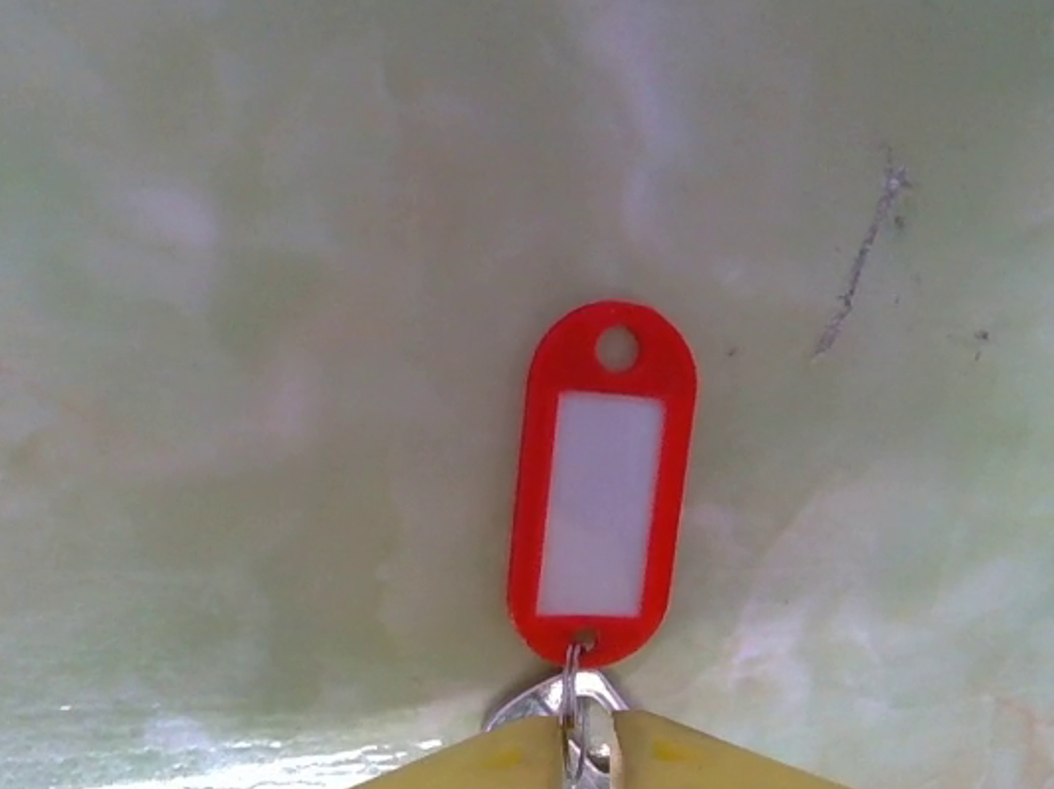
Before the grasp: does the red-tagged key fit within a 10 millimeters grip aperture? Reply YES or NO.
NO.
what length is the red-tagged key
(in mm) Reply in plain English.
End to end, the red-tagged key spans about 46 millimeters.
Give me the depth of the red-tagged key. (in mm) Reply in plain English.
Measured from the camera, the red-tagged key is 100 millimeters away.
